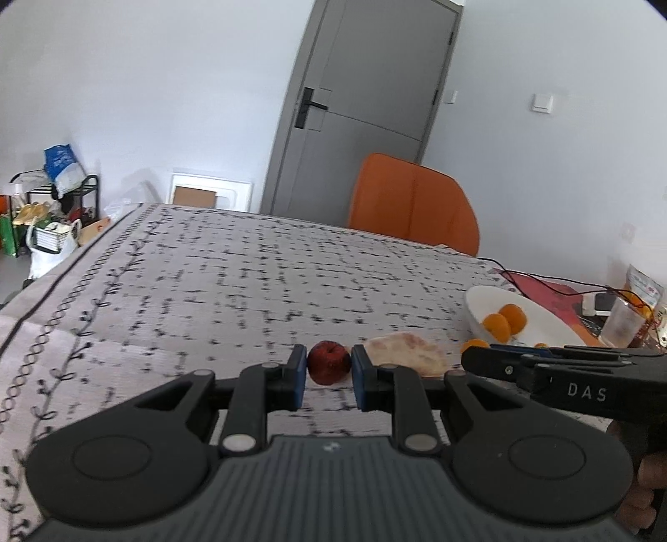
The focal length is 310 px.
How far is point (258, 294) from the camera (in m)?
0.291
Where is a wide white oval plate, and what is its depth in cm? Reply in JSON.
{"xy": [545, 326], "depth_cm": 36.2}
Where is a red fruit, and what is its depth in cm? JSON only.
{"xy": [329, 364], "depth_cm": 13.2}
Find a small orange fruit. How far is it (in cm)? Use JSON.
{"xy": [496, 324], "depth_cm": 29.6}
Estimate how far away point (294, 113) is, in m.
1.484
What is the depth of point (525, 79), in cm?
95.8
